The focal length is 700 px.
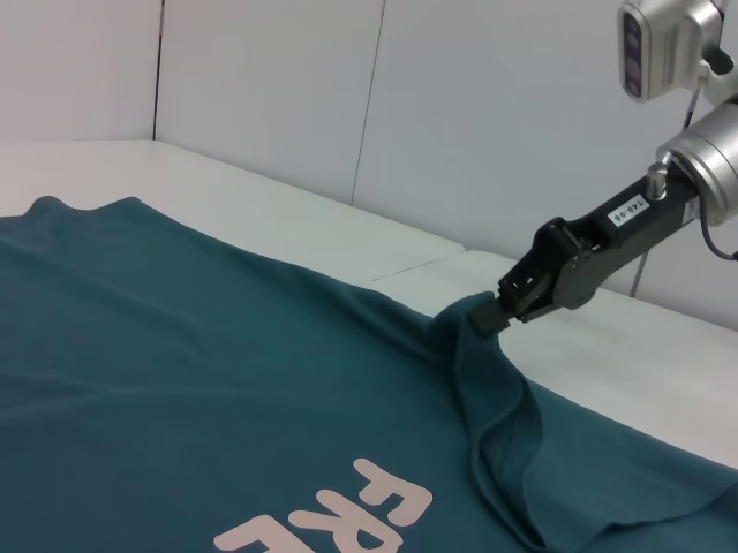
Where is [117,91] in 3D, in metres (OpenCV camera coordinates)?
(-0.359, -0.279, 1.039)

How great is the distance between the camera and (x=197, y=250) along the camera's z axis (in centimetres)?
63.8

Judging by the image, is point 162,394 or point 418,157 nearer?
point 162,394

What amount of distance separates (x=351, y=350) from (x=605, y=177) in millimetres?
426

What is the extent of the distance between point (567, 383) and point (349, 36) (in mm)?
573

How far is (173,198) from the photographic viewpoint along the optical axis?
82.3cm

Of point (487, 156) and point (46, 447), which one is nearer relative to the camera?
point (46, 447)

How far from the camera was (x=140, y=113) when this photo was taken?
1086 millimetres

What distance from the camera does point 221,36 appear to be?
3.348 ft

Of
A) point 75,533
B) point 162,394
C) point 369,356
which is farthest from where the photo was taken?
point 369,356

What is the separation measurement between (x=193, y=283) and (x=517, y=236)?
428 mm

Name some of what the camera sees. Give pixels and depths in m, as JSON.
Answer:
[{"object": "shirt", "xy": [174, 347], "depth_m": 0.456}, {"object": "white wall", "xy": [266, 93], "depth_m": 1.000}]

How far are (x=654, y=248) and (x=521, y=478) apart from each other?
47.7cm

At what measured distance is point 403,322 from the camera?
0.525 metres

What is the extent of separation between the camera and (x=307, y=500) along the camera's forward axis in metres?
0.325

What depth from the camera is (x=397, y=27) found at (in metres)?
0.871

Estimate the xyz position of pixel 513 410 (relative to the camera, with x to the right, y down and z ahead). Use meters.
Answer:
(0.092, 0.079, 0.428)

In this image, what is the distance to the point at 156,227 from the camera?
2.217 feet
